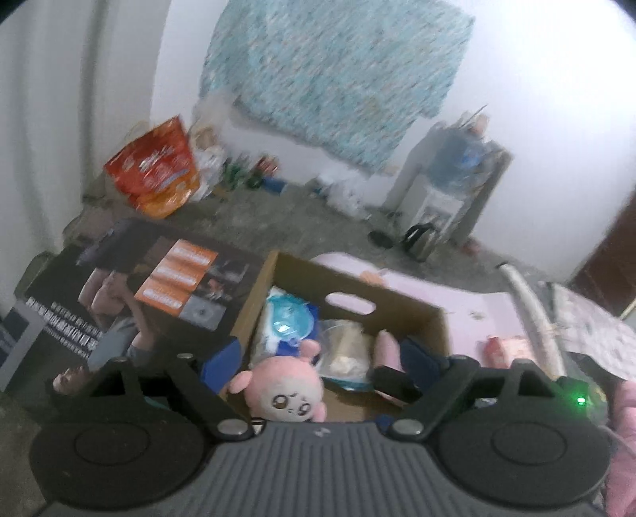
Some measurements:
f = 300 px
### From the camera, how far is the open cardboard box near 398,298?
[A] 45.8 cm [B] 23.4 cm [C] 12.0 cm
A

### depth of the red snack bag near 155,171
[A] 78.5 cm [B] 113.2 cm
B

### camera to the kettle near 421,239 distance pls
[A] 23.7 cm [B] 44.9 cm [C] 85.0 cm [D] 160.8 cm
D

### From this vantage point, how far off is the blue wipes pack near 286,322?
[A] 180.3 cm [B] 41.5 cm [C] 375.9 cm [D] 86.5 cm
B

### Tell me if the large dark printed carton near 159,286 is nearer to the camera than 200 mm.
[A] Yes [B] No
B

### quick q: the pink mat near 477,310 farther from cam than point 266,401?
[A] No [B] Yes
B

